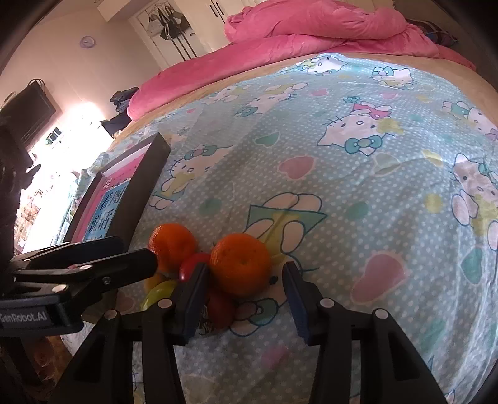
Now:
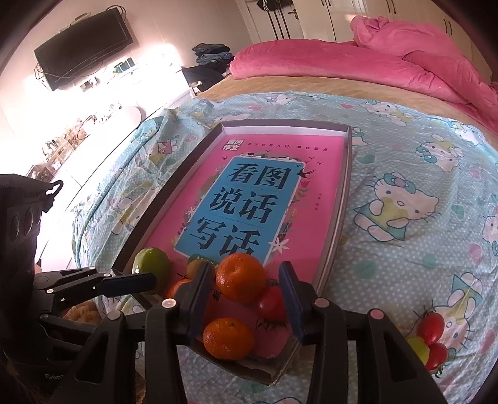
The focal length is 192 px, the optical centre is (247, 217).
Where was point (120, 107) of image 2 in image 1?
[58, 176]
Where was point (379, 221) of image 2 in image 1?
[166, 194]
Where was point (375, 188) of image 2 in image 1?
[172, 169]
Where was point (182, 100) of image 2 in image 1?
hidden
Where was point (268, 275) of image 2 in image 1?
hidden
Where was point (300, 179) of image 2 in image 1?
hidden
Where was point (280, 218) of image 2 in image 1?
hidden
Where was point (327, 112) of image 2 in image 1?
[171, 125]
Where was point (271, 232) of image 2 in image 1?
hidden
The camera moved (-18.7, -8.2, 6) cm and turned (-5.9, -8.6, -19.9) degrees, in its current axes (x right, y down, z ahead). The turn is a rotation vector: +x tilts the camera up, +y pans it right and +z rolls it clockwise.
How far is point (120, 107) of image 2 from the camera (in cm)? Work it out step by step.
Same point in image 1: (58, 176)
Lens distortion: too large to triangulate
Estimated depth ≈ 90.1 cm
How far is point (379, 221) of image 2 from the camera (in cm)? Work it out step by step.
Same point in image 1: (166, 194)
Lens distortion: too large to triangulate
Estimated depth ≈ 16.6 cm
